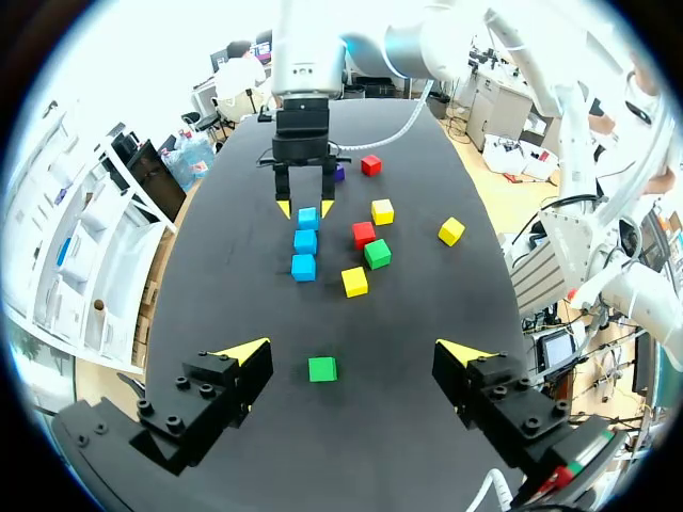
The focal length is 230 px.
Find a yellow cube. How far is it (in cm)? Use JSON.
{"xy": [354, 280], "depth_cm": 31.2}
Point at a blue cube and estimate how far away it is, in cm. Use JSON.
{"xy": [302, 261], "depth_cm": 32.9}
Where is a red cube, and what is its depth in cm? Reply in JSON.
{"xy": [364, 232], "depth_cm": 34.6}
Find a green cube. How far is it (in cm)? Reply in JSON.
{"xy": [378, 255], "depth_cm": 32.6}
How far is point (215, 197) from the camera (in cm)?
45.6
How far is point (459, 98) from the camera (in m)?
1.921
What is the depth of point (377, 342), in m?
0.296
